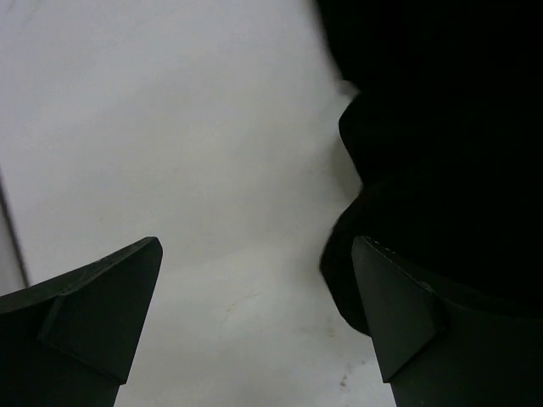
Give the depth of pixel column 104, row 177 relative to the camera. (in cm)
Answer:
34.5
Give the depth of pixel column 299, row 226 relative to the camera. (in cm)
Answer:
30.4
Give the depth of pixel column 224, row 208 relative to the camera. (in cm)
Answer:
31.8
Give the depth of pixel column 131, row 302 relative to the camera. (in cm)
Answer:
12.0
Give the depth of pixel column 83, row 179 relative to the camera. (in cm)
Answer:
34.9
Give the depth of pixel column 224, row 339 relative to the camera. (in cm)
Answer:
31.2
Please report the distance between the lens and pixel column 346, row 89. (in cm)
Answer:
30.2
